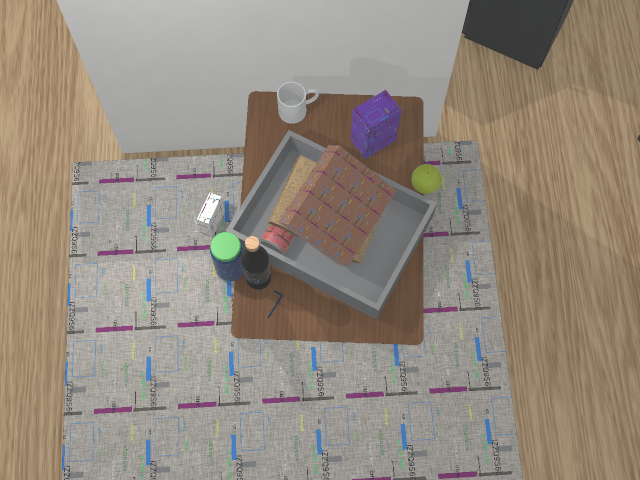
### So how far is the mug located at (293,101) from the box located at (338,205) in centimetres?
The box located at (338,205) lies at a distance from the mug located at (293,101) of about 41 cm.

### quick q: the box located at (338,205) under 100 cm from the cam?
No.

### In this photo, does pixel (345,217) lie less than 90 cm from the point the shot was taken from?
No.

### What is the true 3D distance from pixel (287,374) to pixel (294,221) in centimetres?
The distance from pixel (287,374) to pixel (294,221) is 35 cm.

